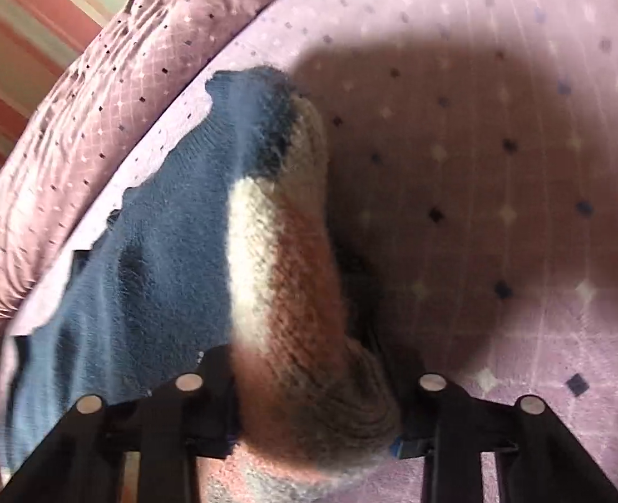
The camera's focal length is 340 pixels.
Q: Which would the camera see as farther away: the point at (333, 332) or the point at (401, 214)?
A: The point at (401, 214).
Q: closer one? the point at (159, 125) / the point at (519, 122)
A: The point at (519, 122).
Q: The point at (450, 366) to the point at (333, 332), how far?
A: 7 centimetres.
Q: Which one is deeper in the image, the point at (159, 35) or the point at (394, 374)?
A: The point at (159, 35).
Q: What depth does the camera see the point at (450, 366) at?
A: 12 centimetres.
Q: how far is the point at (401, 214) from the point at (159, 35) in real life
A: 46 centimetres.
